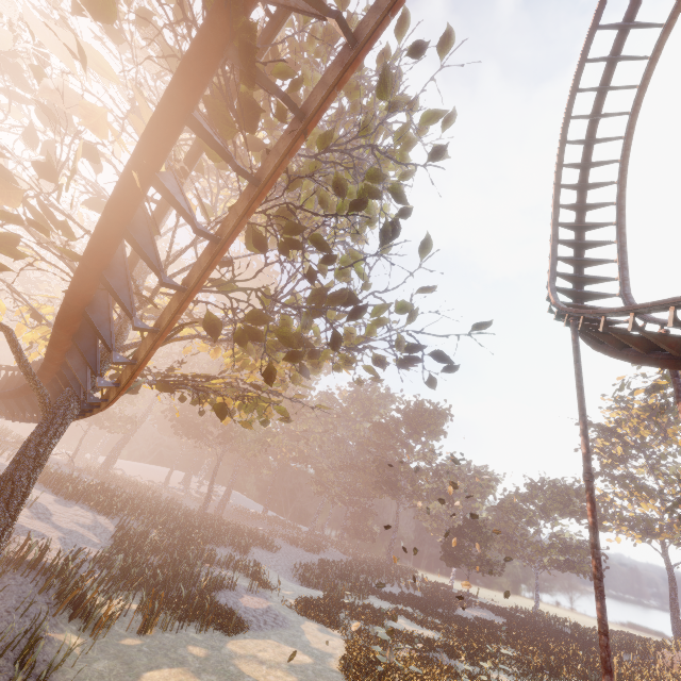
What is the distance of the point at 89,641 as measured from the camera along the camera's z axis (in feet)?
37.8

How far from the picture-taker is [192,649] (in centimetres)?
1323

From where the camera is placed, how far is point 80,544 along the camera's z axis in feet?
62.2

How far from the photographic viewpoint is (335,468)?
73438 millimetres

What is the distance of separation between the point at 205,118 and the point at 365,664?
21192 millimetres

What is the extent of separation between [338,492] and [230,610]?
59183 millimetres

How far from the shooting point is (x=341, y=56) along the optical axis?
3867mm

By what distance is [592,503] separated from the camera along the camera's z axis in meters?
6.94

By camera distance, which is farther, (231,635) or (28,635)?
(231,635)

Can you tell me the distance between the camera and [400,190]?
536cm

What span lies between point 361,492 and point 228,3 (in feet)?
270

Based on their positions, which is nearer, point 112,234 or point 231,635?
point 112,234

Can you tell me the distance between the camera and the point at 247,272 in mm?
55781

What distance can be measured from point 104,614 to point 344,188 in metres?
16.1

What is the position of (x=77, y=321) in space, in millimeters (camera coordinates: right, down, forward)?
(-4517, -319, 5840)

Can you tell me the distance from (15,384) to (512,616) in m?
47.4

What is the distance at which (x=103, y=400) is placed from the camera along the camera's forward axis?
6.94 metres

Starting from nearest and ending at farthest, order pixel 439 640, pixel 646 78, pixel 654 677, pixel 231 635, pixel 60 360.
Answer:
pixel 60 360 → pixel 646 78 → pixel 231 635 → pixel 439 640 → pixel 654 677

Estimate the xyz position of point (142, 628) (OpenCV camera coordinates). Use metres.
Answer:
(-7.69, 11.15, 13.19)

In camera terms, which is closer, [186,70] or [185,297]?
[186,70]

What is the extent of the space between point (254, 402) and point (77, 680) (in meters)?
8.85

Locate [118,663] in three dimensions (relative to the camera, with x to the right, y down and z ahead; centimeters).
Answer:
(-717, 1044, 1101)

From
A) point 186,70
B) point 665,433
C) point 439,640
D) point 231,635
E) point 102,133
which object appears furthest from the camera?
point 665,433
